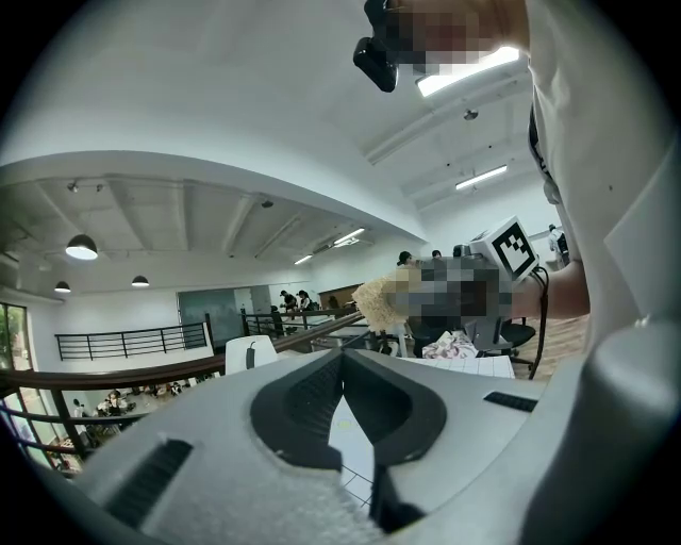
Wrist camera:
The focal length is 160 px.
**Point 375,268 or point 407,152, which one's closer?**
point 407,152

**Hey, which is nearer the camera, point 394,344 or point 450,207?**
point 394,344

**Distance from camera to point 295,254: does it exceed 3 m?**
yes

**Tell me the distance from the camera to point 236,251. Use metres. No need to be exact.**
5.5

**Find out if point 229,232 is farther than 2.1 m from the camera**
yes

